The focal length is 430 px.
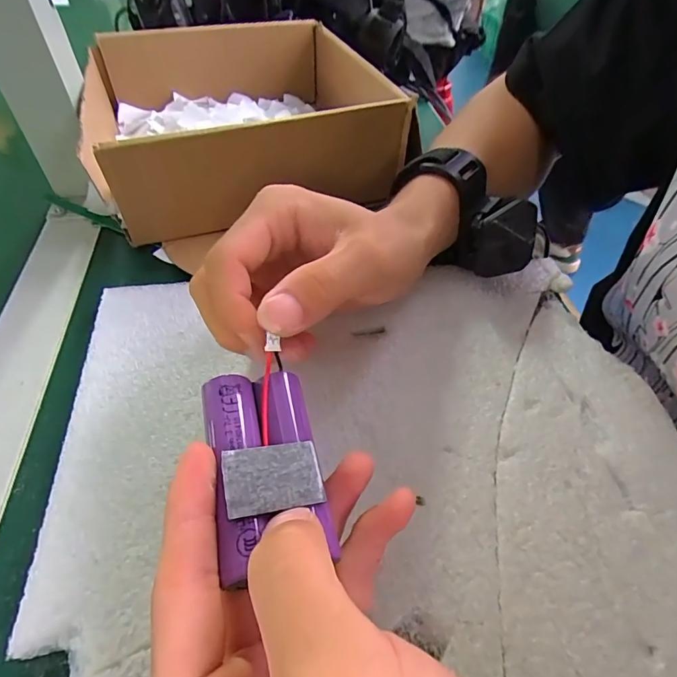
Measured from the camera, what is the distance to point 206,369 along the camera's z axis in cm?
22.3

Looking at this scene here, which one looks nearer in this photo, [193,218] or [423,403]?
[423,403]

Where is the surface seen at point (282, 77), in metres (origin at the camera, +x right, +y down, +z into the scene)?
(-0.058, -0.272, 0.453)

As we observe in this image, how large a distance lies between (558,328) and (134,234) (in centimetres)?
26.9

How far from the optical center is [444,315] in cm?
25.2

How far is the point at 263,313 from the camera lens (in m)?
0.148

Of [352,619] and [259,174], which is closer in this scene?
[352,619]

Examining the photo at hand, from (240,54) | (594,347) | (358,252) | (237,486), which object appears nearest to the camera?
(237,486)

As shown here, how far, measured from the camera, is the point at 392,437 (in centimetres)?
20.3

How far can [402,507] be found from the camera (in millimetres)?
138

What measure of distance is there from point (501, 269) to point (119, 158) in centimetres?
22.7

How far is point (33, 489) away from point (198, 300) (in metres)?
0.112

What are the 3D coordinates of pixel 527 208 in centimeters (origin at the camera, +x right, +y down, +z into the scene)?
(12.7, -8.7, 29.3)

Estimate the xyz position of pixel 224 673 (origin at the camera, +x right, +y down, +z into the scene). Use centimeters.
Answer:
(-2.8, 8.1, 10.4)

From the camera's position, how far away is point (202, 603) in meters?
0.109

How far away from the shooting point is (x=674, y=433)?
205 millimetres

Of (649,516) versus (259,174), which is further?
(259,174)

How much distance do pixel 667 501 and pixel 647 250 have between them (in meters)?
0.120

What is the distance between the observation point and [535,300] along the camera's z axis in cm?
26.5

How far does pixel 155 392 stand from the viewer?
211mm

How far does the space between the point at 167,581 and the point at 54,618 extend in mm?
78

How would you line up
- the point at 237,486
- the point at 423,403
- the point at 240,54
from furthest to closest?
the point at 240,54, the point at 423,403, the point at 237,486

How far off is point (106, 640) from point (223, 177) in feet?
0.801
